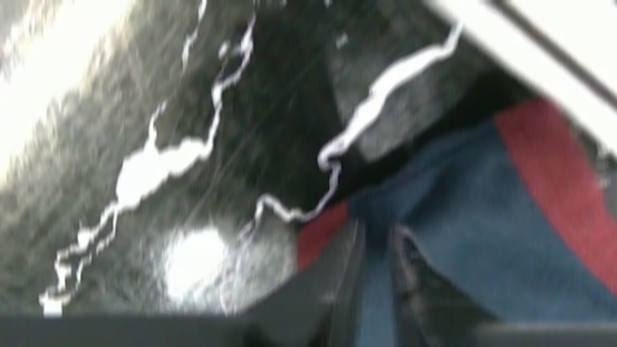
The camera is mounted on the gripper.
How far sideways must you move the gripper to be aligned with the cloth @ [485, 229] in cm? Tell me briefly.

Approximately 3.5 centimeters right.

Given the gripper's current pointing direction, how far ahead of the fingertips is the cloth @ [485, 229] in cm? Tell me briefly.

Approximately 1.0 centimeters.

